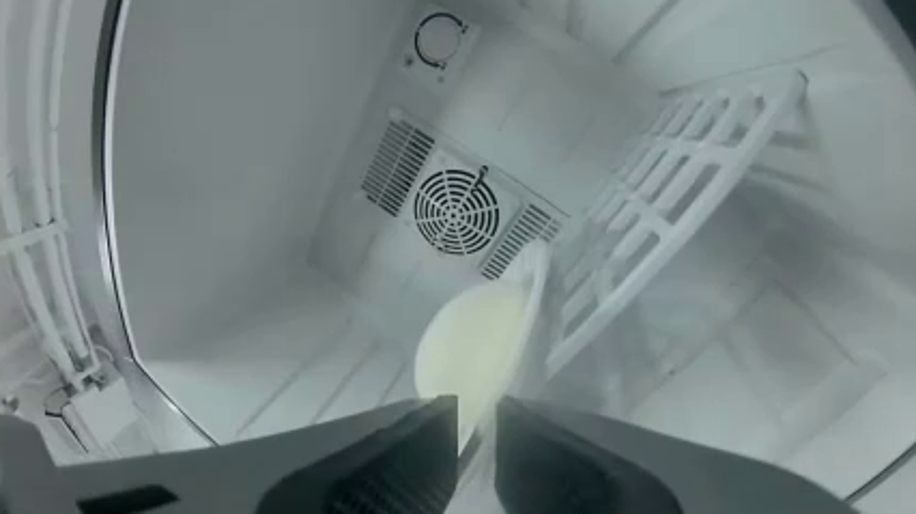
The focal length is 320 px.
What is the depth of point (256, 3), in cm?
13.0
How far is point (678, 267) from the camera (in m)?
0.263
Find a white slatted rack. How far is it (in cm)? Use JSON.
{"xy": [687, 164], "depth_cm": 12.5}
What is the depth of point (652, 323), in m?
0.285
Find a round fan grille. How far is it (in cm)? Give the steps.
Position in the image: (456, 209)
Opposite edges: (413, 212), (497, 212)
Size in the image = 497 - 413 = 84 px
Actual size ≈ 7.8 cm
Distance from the camera = focal length · actual size / size in the image = 320 · 7.8 / 84 = 29.7 cm
